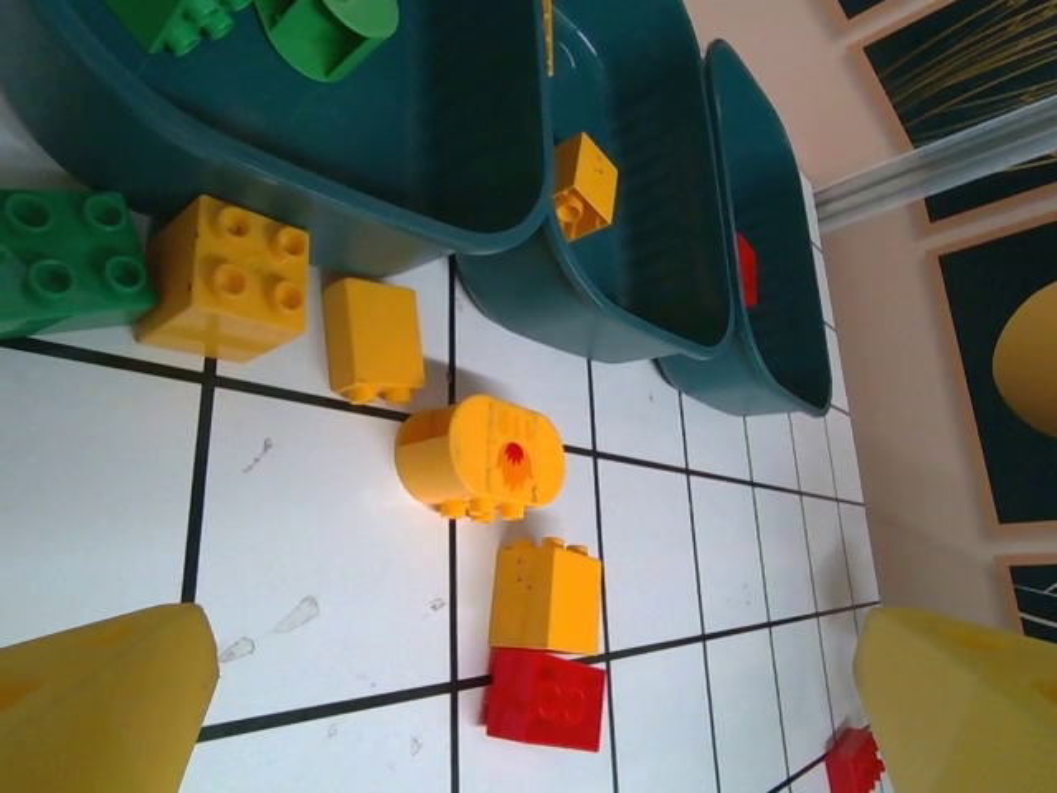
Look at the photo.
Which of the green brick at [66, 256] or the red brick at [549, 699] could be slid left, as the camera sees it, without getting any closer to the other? the green brick
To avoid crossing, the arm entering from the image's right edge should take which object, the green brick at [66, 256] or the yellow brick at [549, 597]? the yellow brick
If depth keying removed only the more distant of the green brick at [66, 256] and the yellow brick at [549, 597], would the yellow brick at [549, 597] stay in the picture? no
